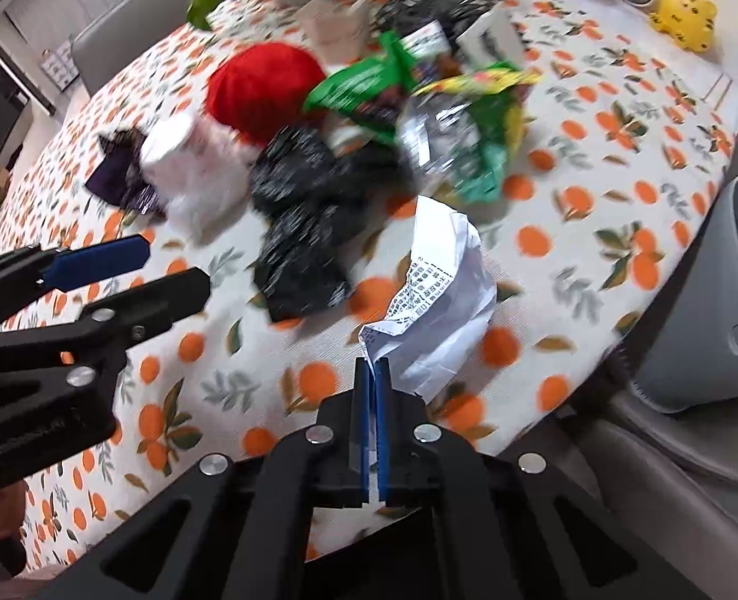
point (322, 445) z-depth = 3 inches
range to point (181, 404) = 7 inches
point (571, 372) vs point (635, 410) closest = point (571, 372)
